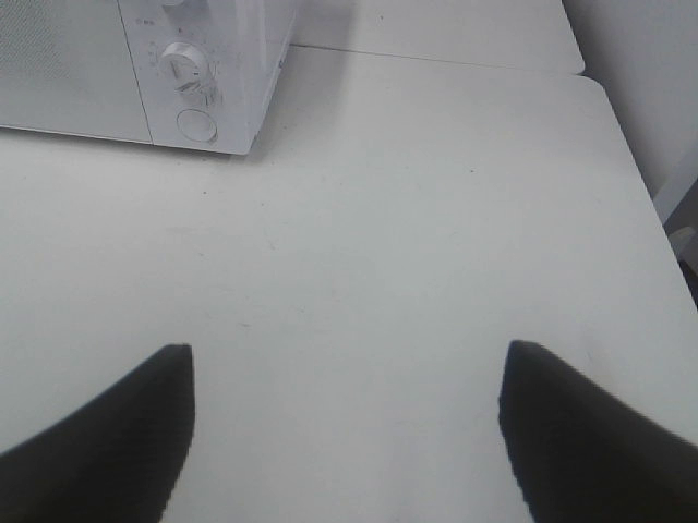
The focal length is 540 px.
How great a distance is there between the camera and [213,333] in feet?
1.32

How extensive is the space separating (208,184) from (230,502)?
0.29 m

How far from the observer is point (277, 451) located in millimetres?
346

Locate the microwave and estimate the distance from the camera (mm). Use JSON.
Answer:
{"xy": [143, 65], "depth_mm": 462}

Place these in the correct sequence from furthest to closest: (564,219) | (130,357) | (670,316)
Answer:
(564,219)
(670,316)
(130,357)

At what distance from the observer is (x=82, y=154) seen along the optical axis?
20.93 inches

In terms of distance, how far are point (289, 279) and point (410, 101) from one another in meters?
0.29

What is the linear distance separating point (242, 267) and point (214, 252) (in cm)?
3.0

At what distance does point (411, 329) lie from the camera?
416mm

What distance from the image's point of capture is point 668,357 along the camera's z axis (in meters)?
0.42

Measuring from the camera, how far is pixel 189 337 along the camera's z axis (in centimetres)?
39.9

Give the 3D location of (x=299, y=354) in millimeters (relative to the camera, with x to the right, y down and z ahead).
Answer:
(-36, 83, 394)

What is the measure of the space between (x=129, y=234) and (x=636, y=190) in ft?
1.59

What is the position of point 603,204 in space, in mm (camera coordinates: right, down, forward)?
(247, -35, 533)

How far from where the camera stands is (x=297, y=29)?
0.72 meters

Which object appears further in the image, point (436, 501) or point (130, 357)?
point (130, 357)

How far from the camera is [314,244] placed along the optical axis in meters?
0.47

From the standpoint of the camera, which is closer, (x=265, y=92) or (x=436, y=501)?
(x=436, y=501)
